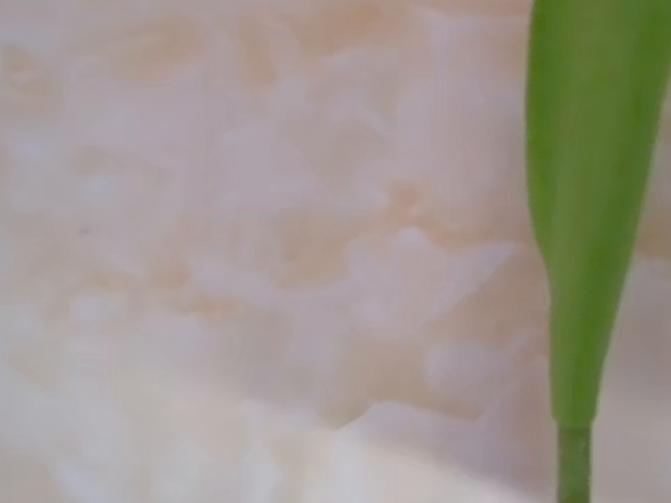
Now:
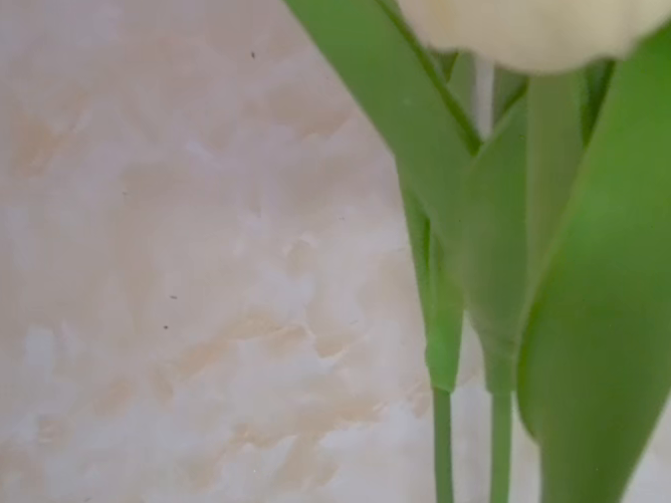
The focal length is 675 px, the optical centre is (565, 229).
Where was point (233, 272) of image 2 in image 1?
out of view
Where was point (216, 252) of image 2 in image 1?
out of view
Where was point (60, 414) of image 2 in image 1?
[46, 54]
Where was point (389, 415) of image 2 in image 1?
out of view
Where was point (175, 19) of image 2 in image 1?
out of view
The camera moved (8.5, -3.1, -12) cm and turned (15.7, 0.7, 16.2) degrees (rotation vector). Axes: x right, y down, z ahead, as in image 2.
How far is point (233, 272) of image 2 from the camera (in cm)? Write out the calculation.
Same point in image 1: out of view, so can't triangulate
Estimated depth: about 23.3 cm
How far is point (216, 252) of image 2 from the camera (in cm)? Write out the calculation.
Same point in image 1: out of view, so can't triangulate
Estimated depth: about 23.5 cm
